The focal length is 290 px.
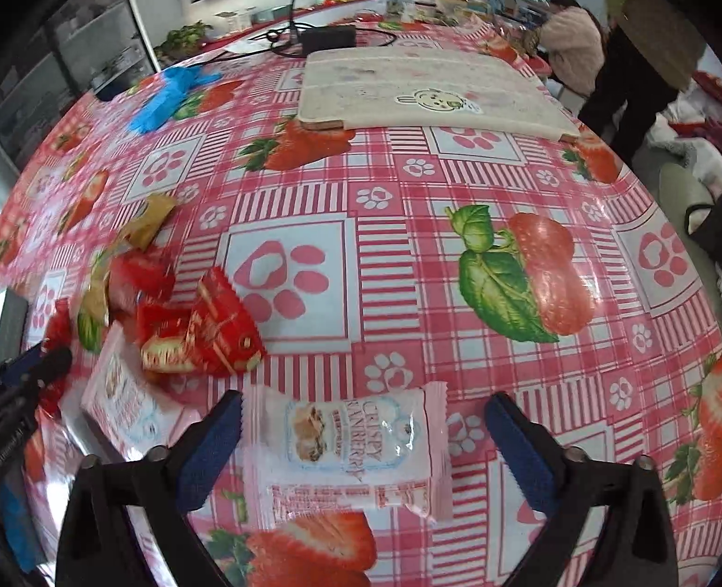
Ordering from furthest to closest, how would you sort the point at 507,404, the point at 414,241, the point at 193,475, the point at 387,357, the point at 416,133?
the point at 416,133, the point at 414,241, the point at 387,357, the point at 507,404, the point at 193,475

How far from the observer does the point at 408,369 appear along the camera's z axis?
0.115m

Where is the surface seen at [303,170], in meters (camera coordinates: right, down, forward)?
(-0.036, -0.077, 0.166)

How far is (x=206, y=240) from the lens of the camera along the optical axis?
14.7 cm

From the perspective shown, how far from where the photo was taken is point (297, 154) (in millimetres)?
174

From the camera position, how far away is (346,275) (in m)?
0.134

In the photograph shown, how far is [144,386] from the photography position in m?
0.095

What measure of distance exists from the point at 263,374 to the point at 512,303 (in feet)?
0.391

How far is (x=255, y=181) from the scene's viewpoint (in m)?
0.164

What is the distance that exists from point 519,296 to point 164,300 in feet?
0.568

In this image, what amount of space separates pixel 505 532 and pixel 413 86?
1.000ft

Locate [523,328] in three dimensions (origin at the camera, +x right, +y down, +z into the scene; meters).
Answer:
(0.077, 0.016, 0.120)

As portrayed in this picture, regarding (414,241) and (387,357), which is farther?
(414,241)

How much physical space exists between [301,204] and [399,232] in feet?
0.185

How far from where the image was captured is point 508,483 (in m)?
0.092

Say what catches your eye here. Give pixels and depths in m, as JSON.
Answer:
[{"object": "cream mat", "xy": [423, 91], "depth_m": 0.192}]

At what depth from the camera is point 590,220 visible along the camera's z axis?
147 mm

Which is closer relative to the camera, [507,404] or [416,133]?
[507,404]
